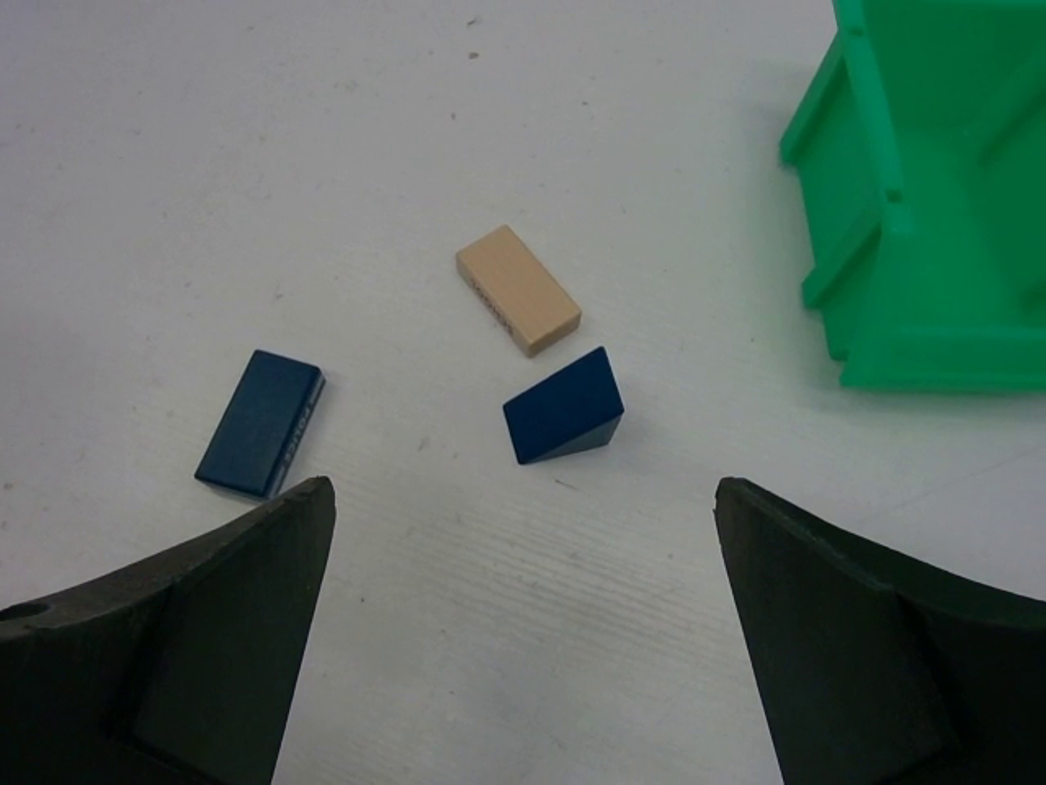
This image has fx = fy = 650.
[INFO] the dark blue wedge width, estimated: 3.3 centimeters
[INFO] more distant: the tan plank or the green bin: the green bin
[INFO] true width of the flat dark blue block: 3.2 centimeters
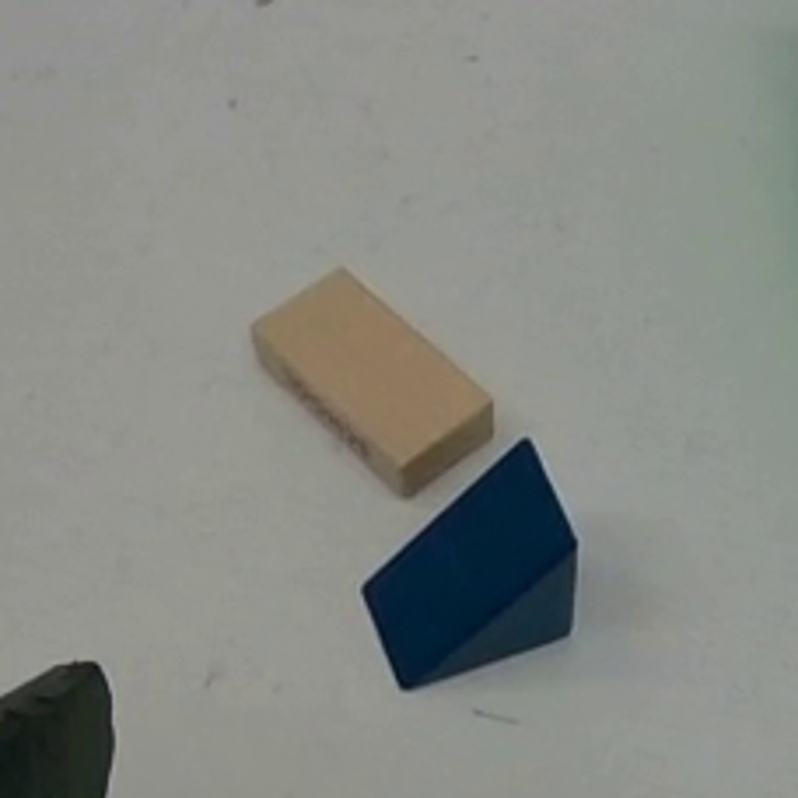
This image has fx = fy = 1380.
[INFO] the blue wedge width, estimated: 3.4 centimeters
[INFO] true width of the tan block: 3.2 centimeters
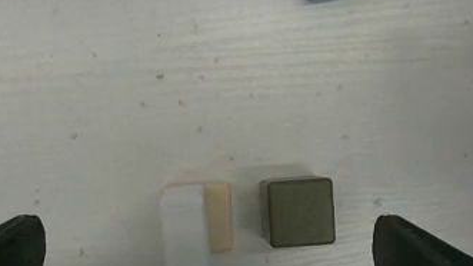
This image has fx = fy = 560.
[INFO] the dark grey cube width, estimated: 3.1 centimeters
